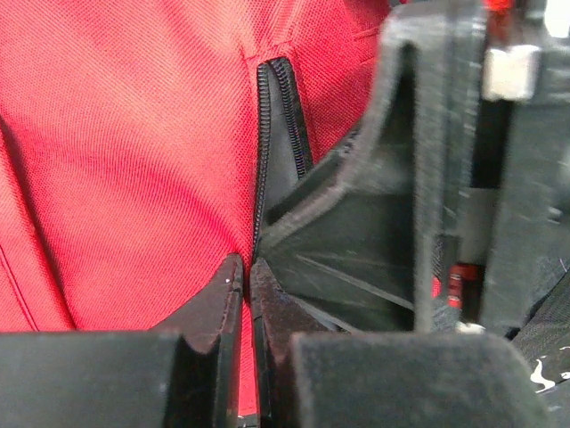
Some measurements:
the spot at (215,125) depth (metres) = 0.13
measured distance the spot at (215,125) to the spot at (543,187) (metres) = 0.10
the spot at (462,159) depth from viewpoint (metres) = 0.08
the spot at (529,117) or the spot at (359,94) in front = spot at (529,117)
